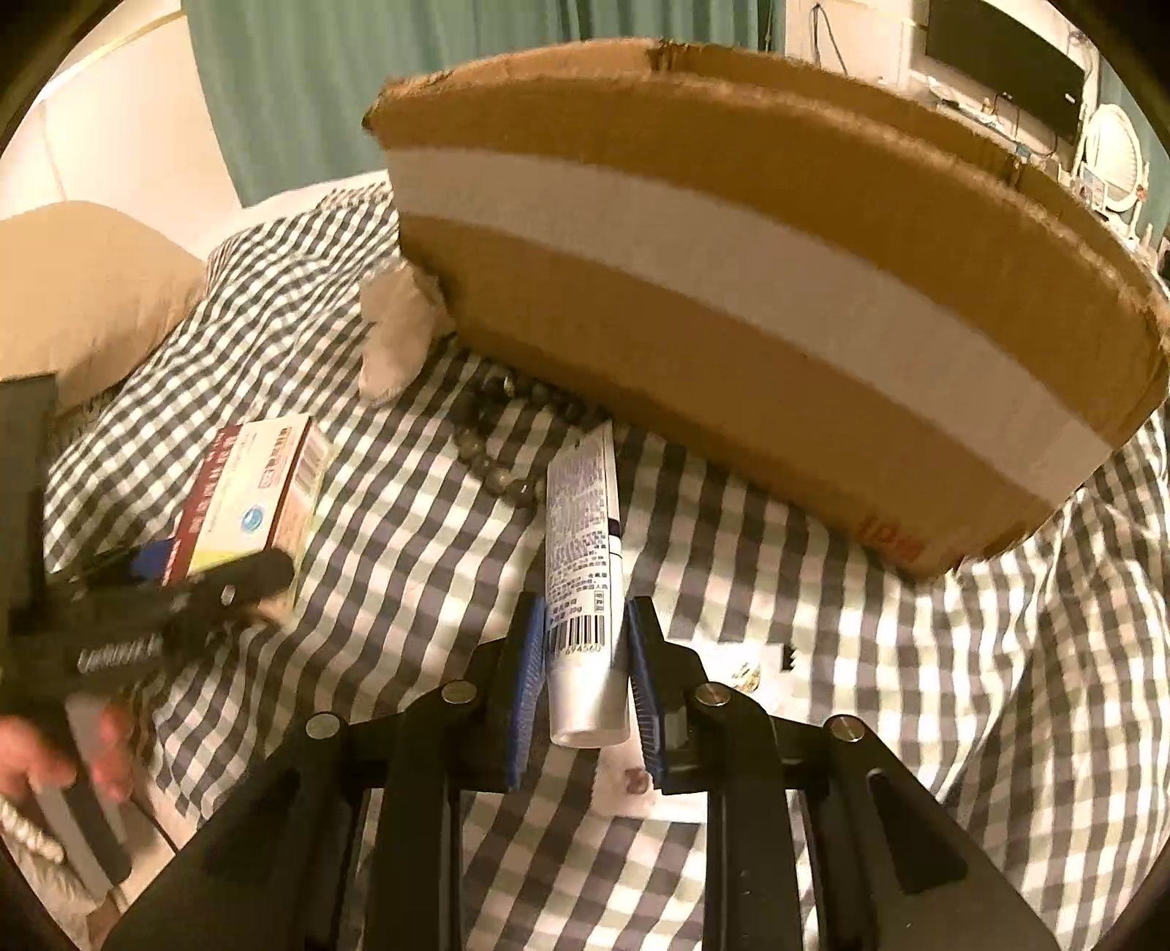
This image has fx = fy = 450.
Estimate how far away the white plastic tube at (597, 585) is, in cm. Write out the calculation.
True span ≈ 2.4 cm
Endpoints: (544, 587), (627, 585)
Span in pixels = √((627 − 544)² + (587 − 585)²) = 83 px
Depth = focal length × true span / span in pixels = 450 × 2.4 / 83 = 13.0 cm
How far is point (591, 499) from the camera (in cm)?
14.2
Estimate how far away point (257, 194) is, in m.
0.620
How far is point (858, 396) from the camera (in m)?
0.100
